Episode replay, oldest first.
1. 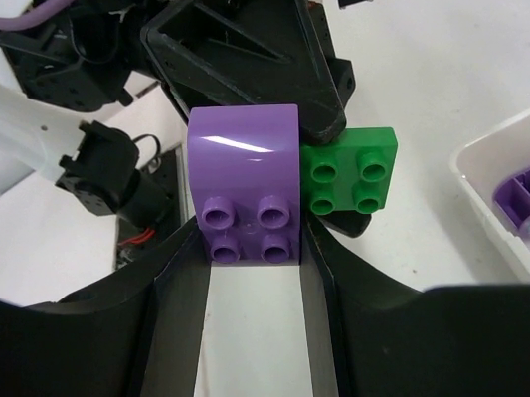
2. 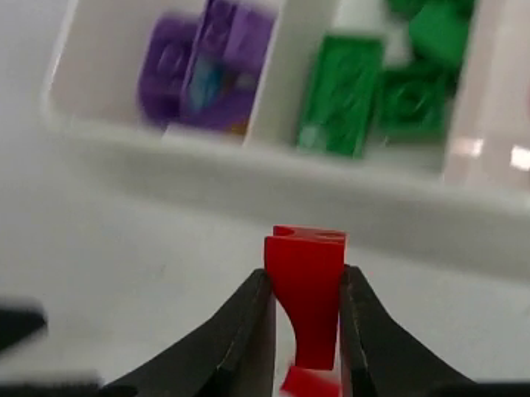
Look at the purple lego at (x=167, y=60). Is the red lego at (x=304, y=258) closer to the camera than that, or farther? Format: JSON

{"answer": "closer"}

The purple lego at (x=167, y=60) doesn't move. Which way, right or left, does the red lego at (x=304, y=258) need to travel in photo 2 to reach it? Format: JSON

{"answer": "left"}

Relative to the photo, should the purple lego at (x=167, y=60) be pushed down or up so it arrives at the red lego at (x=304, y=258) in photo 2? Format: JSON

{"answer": "down"}

